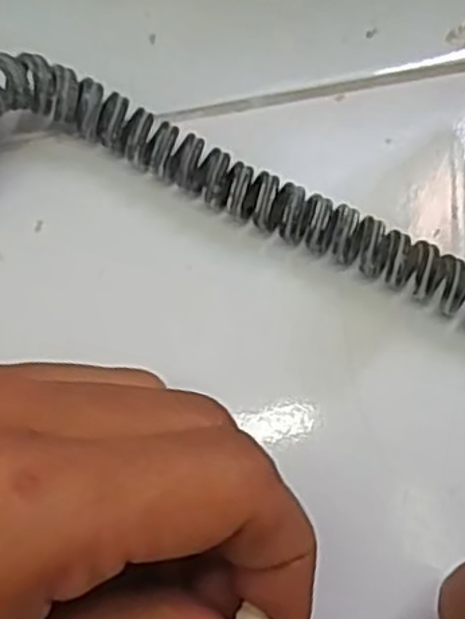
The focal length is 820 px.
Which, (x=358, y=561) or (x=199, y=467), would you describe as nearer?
(x=199, y=467)

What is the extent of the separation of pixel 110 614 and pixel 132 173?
0.401ft

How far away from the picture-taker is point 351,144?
252mm

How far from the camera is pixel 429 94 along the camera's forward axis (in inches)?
10.26

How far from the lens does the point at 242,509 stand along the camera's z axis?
16.0 centimetres

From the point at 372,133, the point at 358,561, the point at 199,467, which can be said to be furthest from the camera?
the point at 372,133

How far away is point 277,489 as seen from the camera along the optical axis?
16.6cm

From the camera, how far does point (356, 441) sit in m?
0.22

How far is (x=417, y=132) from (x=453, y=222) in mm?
31

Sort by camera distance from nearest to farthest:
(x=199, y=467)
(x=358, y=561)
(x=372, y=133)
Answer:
(x=199, y=467) < (x=358, y=561) < (x=372, y=133)

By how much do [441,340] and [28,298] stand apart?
0.383 ft

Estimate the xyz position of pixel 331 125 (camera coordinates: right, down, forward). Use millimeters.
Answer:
(31, -57, 253)

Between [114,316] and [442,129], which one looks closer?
[114,316]

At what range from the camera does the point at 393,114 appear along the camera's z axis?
0.26 m

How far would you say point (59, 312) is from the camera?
225 mm

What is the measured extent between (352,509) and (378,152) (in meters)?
0.11

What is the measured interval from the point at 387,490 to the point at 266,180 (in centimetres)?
9.1

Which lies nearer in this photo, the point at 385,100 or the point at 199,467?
the point at 199,467

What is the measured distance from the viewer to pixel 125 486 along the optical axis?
14.6 centimetres

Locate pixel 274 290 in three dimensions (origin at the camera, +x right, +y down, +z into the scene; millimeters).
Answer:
(12, -6, 235)

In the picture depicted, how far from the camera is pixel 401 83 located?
0.26 m

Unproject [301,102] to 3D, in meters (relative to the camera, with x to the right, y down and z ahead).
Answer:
(0.022, -0.064, 0.255)

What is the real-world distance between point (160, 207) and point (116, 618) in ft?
0.37
